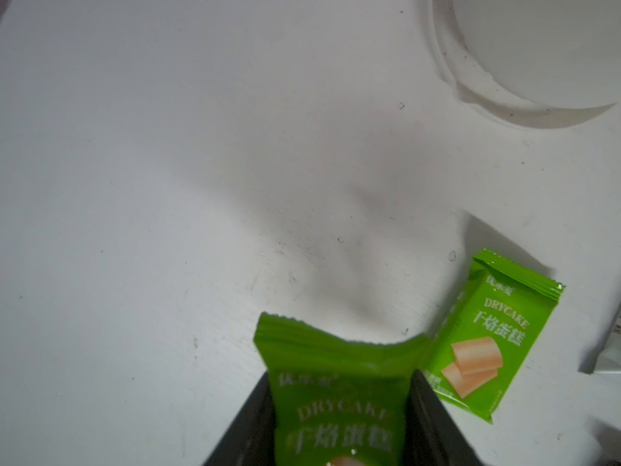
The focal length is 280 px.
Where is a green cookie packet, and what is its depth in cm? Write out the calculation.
Pixel: (494, 322)
Edge pixels: (454, 403), (522, 266)
Apparent size = √((522 − 454)² + (403 − 266)²) = 153 px
Physical size ≈ 7.6 cm
Depth = focal length × physical size / apparent size = 280 × 7.6 / 153 = 13.9 cm
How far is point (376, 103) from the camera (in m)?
0.153
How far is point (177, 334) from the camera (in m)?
0.160
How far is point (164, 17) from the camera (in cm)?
15.3
